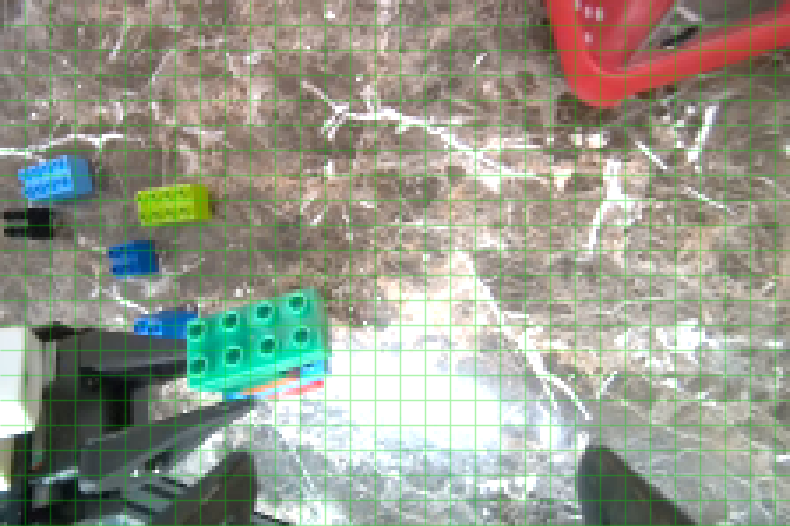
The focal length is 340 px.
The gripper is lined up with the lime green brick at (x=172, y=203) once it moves 9.4 in left and 0.0 in up.
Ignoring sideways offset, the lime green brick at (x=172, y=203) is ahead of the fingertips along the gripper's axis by 9.9 in.
